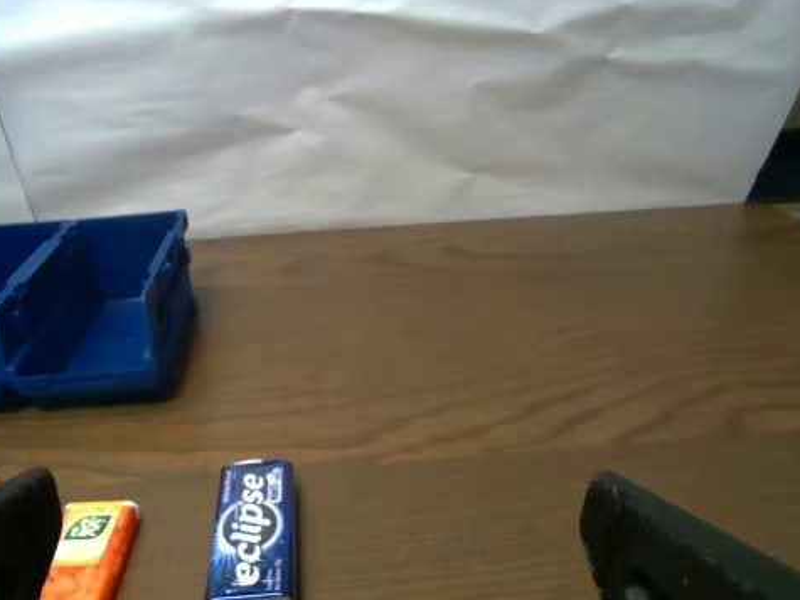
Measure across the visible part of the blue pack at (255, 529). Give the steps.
Real span ≈ 3.9 cm
Edge pixels: (214, 529), (297, 529)
Span in pixels = 297 − 214 = 83 px
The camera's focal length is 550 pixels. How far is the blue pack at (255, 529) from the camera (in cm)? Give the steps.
Distance = focal length × real span ÷ span in pixels = 550 × 3.9 ÷ 83 = 25.8 cm
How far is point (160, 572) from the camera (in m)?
0.272
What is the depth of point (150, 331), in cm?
35.1
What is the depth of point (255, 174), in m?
0.585
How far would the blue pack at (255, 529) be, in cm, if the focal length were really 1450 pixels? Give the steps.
Distance = focal length × real span ÷ span in pixels = 1450 × 3.9 ÷ 83 = 68.1 cm
